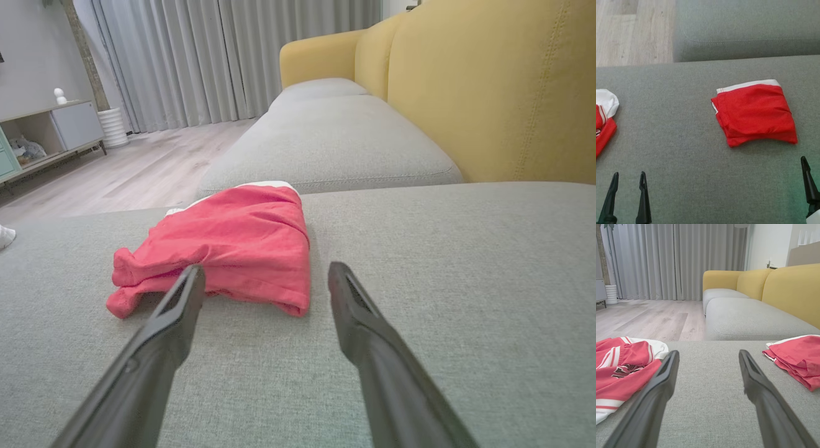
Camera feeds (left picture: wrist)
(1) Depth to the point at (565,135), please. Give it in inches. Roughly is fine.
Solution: 20 inches
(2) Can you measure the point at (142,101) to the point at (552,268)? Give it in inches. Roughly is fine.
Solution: 163 inches
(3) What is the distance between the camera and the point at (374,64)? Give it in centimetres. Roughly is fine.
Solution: 170 centimetres
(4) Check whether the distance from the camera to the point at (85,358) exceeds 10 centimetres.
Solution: yep
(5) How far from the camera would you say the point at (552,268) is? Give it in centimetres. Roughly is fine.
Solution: 26 centimetres
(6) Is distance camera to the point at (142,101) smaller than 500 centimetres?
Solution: yep
